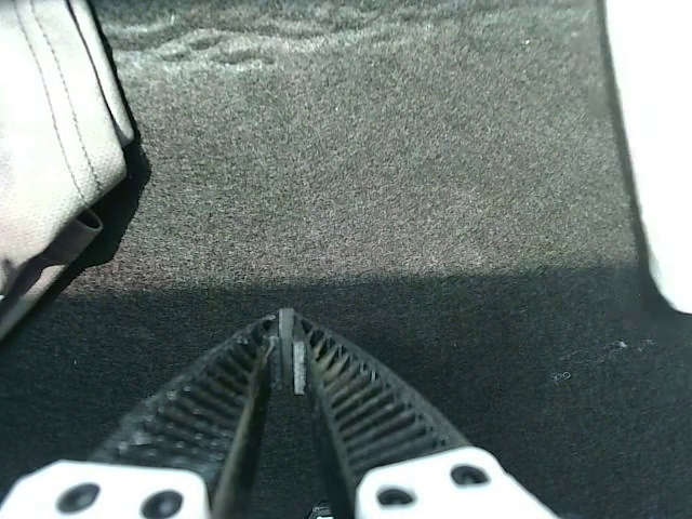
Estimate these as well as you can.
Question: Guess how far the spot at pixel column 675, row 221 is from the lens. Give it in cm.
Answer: about 18.5 centimetres

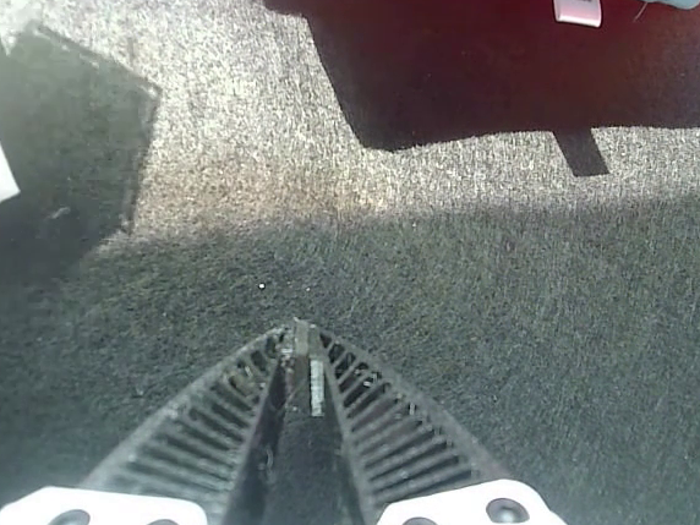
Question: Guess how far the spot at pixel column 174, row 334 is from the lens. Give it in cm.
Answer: about 14.5 centimetres

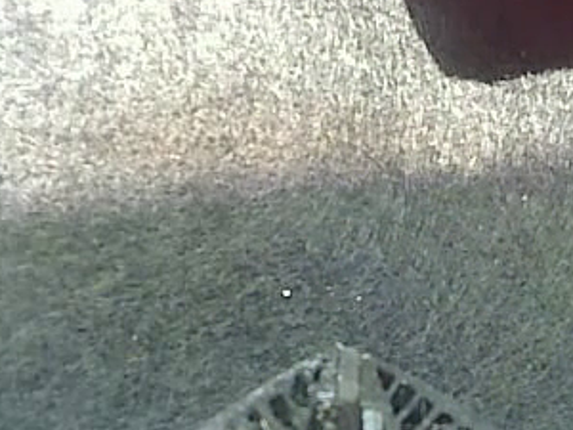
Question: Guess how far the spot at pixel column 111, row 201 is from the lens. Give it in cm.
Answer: about 15.4 centimetres

